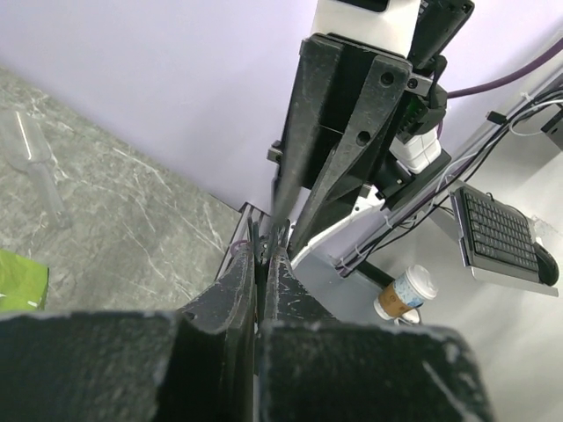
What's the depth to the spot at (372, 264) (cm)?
About 98.9 centimetres.
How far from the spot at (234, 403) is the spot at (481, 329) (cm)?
About 124.9 centimetres.
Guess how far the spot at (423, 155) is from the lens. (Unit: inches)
About 19.0 inches.
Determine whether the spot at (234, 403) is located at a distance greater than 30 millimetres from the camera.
Yep.
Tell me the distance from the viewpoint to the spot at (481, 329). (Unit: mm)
About 1082 millimetres.
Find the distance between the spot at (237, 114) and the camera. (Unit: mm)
About 732 millimetres.
